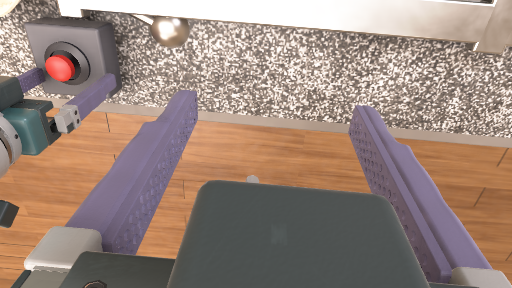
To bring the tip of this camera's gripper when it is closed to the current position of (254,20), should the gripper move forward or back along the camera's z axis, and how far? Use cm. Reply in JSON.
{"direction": "forward", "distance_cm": 20.5}

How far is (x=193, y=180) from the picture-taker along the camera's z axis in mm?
1686

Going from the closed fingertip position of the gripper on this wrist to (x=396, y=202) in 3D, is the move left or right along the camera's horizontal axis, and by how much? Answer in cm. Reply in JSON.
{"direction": "right", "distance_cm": 3.7}

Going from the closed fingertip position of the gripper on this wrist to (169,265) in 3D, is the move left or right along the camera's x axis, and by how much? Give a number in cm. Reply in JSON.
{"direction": "left", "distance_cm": 2.7}

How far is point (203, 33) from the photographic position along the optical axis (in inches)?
16.01

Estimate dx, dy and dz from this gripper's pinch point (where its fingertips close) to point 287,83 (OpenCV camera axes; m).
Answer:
(0.034, -0.066, 0.268)

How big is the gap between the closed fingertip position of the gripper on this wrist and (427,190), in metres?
0.085

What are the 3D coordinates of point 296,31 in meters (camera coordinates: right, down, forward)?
(0.051, -0.142, 0.399)

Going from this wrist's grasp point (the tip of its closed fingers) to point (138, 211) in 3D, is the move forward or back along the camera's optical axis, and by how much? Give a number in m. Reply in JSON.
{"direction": "back", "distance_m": 0.074}

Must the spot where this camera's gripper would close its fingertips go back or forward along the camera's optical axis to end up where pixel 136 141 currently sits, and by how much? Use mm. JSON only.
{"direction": "back", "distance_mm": 50}

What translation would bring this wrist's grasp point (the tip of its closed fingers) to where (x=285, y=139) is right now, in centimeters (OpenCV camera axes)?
(13.2, -0.5, 135.6)

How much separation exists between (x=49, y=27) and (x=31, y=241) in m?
2.166

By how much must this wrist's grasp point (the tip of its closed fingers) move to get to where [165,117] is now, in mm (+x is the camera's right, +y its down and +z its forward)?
(-48, 5, -33)

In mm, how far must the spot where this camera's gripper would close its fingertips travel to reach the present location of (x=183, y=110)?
49

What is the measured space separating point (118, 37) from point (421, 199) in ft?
1.384

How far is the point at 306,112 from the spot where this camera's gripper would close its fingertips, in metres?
0.297

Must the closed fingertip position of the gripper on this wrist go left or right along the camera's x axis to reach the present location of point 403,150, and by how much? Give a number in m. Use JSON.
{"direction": "right", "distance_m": 0.049}

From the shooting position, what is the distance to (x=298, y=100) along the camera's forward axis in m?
0.448

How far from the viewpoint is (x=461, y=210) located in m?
1.695

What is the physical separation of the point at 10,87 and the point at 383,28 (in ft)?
1.263
